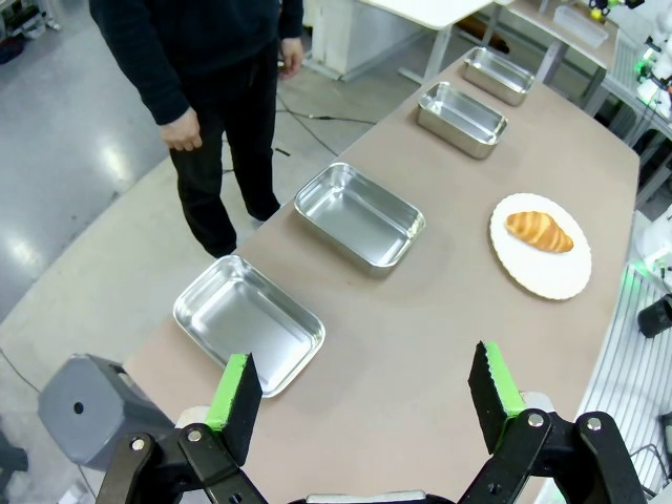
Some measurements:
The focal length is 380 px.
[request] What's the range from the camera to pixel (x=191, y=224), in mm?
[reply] approximately 1315mm
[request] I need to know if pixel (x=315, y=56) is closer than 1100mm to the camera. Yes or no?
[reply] no
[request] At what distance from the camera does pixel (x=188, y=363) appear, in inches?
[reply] approximately 19.4in
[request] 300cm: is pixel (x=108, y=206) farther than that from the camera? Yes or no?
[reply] no
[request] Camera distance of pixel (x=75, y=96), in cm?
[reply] approximately 204.0cm
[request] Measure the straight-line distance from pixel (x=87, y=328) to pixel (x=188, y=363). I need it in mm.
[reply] approximately 1237mm
